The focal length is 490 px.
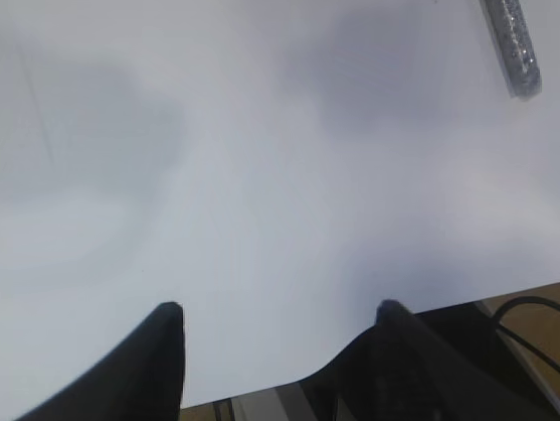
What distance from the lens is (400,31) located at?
25.1cm

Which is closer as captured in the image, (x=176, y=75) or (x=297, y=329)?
(x=176, y=75)

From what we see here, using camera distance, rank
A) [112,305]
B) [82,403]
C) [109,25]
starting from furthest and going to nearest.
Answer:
[112,305]
[109,25]
[82,403]

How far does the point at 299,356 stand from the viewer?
27.5 cm

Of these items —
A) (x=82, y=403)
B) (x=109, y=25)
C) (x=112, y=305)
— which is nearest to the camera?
(x=82, y=403)

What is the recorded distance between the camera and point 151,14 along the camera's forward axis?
0.740 feet

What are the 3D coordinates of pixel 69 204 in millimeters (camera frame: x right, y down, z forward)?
(-100, -3, 234)

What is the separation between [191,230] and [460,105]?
0.16 metres

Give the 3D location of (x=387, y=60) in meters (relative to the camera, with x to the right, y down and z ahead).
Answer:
(0.055, -0.076, 0.252)

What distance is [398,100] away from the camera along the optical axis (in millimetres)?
258

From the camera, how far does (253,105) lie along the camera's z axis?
0.24m

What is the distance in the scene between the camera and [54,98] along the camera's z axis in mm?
224

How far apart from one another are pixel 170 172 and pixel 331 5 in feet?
0.37

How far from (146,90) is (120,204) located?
0.06 m

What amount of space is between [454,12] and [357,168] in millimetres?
92

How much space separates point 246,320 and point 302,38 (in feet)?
0.48

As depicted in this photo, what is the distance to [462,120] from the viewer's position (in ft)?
0.88

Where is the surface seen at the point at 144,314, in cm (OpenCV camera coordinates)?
(-6.9, 5.3, 25.2)

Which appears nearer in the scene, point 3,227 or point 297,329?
point 3,227

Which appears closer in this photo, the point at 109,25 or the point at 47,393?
the point at 109,25

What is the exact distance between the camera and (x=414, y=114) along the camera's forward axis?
26.1cm

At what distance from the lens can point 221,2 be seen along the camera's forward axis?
0.23 metres

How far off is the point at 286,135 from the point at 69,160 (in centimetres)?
10.4
